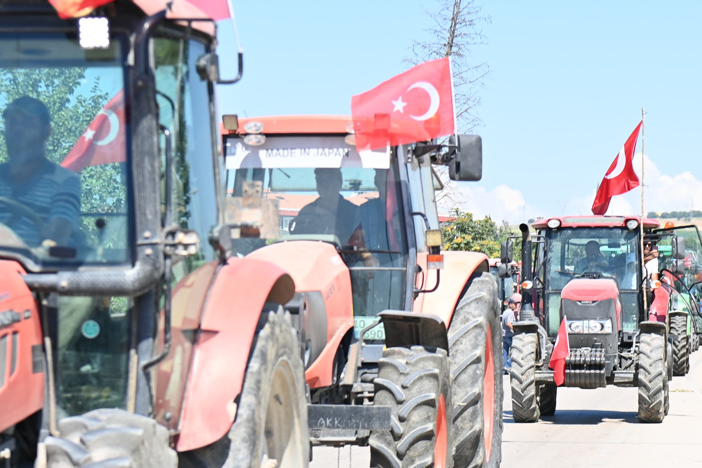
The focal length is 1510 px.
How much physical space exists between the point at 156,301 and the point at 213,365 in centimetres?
52

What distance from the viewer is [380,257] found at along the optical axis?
35.0ft

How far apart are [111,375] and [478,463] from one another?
5.85 meters

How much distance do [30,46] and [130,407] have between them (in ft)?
4.44

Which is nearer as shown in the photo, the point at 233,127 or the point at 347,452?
the point at 233,127

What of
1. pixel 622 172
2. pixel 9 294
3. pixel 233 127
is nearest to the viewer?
pixel 9 294

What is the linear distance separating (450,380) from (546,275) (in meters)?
12.1

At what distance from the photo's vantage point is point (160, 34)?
18.6ft

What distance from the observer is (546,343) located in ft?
66.7

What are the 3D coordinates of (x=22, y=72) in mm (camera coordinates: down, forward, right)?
(-585, 5452, -1188)

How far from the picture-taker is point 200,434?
225 inches

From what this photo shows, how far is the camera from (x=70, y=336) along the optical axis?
212 inches

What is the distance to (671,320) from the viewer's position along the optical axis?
1349 inches

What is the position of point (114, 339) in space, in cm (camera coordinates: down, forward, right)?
(38, 543, -85)

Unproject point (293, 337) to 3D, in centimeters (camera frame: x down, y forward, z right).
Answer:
(47, 678, -26)

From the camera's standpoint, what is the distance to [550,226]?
72.2 ft

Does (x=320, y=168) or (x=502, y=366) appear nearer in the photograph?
(x=320, y=168)

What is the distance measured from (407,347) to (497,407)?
2.10 meters

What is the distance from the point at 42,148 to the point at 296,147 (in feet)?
17.2

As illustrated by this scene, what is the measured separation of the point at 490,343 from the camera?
11.7 metres

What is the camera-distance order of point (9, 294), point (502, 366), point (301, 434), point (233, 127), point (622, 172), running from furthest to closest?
point (622, 172) → point (502, 366) → point (233, 127) → point (301, 434) → point (9, 294)

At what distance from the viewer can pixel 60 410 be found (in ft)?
17.6

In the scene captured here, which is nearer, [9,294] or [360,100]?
[9,294]
